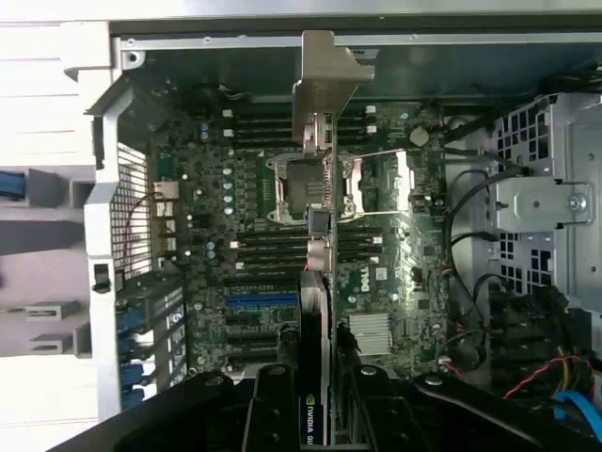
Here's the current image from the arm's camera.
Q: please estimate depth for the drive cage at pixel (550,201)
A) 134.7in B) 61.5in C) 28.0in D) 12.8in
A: D
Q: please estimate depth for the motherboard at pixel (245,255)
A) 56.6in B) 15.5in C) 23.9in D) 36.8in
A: B
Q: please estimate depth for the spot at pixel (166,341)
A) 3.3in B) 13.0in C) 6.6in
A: B
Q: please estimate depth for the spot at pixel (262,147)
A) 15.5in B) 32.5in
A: A
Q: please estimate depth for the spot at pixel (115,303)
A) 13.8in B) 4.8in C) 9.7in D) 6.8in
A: C
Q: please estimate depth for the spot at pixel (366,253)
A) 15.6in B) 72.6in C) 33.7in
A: A
